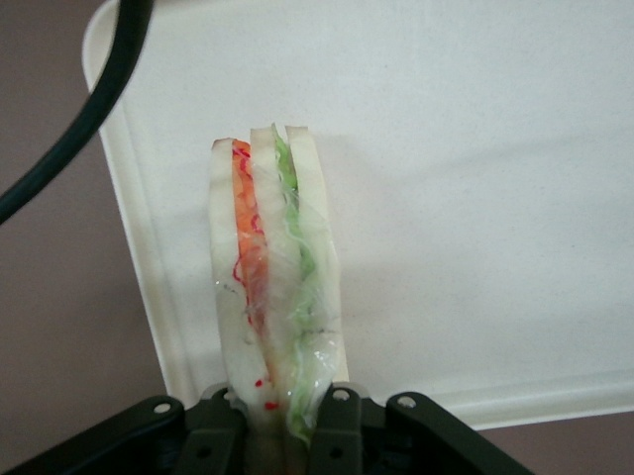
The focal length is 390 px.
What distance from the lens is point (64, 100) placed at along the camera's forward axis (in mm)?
220

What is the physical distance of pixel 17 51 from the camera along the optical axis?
218mm

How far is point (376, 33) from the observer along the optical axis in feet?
0.65

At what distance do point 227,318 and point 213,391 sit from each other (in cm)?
2.5

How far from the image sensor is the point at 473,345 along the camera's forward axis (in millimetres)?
219

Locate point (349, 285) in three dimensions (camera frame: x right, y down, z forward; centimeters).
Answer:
(1.7, 2.4, 21.9)

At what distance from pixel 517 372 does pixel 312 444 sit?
176mm

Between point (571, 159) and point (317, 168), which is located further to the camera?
point (571, 159)

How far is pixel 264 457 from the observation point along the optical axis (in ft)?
0.35

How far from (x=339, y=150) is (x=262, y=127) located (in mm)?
44

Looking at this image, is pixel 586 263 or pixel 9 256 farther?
pixel 9 256

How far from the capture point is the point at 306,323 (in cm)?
11.6

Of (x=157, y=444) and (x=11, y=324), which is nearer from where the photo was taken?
(x=157, y=444)

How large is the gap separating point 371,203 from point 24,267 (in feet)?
0.71

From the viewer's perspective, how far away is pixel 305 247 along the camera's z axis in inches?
4.89

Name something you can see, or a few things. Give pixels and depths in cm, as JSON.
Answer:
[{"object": "tray", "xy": [475, 198], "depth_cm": 20.7}, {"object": "sandwich", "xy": [272, 277], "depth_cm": 11.9}]

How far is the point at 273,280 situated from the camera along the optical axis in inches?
4.68

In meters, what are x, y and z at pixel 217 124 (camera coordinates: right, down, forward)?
(-0.056, -0.065, 0.210)
